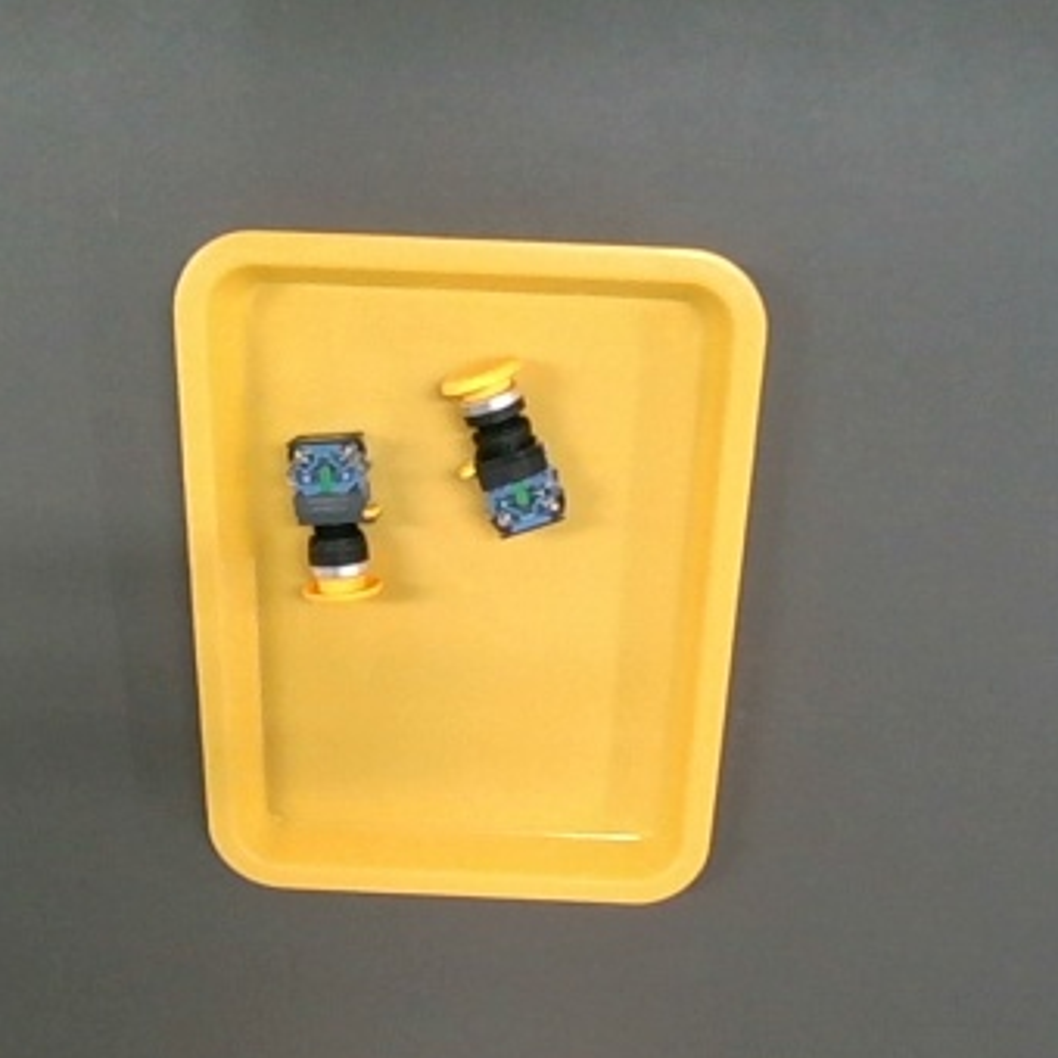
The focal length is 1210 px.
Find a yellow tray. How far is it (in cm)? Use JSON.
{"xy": [468, 788], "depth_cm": 66.0}
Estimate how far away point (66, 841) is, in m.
0.681
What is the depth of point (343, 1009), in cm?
71.9
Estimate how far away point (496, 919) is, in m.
0.692
